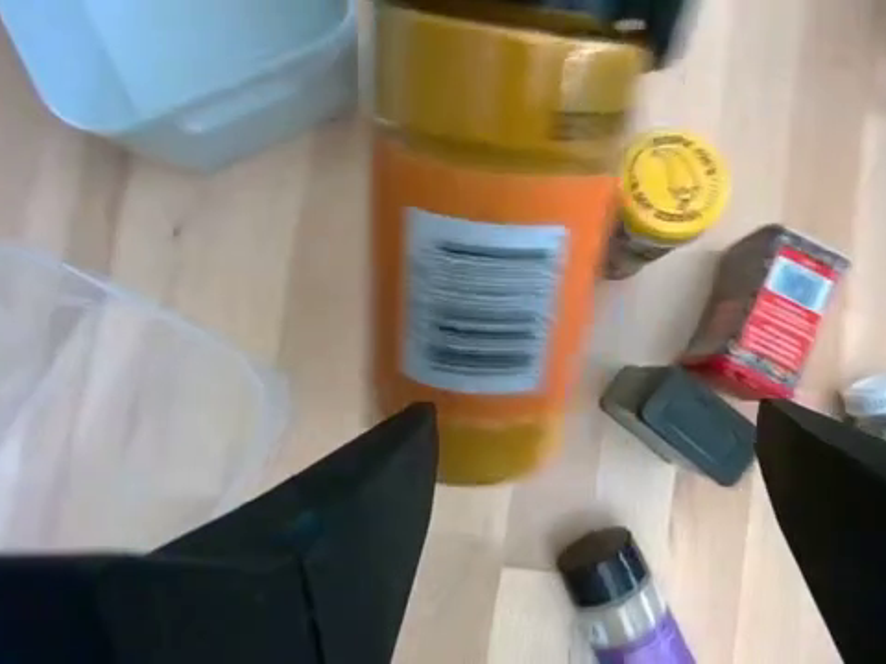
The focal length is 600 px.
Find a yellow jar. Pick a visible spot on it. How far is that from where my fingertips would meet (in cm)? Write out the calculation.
Where the fingertips would meet: pixel (590, 433), depth: about 10.9 cm
Yellow jar: pixel (676, 183), depth: about 24.9 cm
Forward = object depth - fingertip depth = 24.9 - 10.9 = 14.0 cm
Right of the fingertips: about 4.9 cm
Down from the fingertips: about -8.0 cm
Total distance = sqrt(forward^2 + right^2 + down^2) = sqrt(14.0^2 + 4.9^2 + (-8.0)^2) = 16.9 cm
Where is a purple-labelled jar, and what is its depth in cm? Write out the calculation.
Pixel: (628, 620)
Edge pixels: (581, 628), (657, 590)
Size in the image = sqrt((657 - 581)^2 + (628 - 590)^2) = 85 px
Real size: about 4.3 cm
Distance = focal length * real size / size in the image = 600 * 4.3 / 85 = 30.4 cm
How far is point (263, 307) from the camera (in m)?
0.33
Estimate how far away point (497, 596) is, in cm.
33.2
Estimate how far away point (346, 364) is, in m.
0.33
